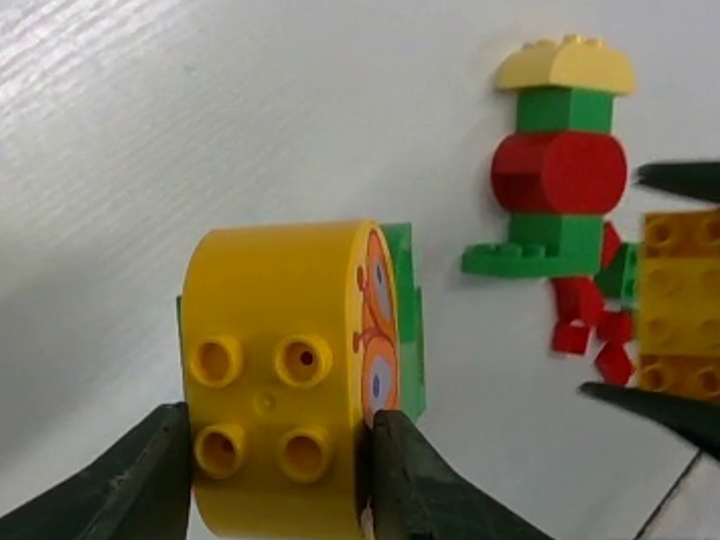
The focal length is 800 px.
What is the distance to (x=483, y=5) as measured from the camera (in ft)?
1.207

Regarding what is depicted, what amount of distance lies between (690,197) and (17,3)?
0.214m

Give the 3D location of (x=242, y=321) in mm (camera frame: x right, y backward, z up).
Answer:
(-21, -138, -9)

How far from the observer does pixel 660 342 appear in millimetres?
255

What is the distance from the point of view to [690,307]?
0.835 ft

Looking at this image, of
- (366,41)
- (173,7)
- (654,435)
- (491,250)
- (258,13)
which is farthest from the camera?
(654,435)

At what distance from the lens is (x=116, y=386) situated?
0.276m

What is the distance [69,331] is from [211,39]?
0.377 ft

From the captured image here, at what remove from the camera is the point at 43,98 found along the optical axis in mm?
252

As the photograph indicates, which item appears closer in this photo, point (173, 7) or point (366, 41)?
point (173, 7)

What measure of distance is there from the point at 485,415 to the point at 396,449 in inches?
11.47

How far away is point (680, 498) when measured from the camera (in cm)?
52.0

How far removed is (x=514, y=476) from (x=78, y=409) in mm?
242

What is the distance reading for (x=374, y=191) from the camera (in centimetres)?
34.0

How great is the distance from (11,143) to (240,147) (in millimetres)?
83

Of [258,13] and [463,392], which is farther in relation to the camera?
[463,392]

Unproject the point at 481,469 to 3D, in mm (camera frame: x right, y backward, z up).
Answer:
(62, -401, -102)

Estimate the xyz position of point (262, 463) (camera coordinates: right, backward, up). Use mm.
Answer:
(-17, -137, -34)

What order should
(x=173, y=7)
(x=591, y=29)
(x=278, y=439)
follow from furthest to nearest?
(x=591, y=29) > (x=173, y=7) > (x=278, y=439)

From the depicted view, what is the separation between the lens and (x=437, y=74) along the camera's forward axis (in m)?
0.355

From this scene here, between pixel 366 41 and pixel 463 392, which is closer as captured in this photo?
pixel 366 41

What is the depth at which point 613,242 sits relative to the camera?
42.1cm

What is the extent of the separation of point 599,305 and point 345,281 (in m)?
0.317
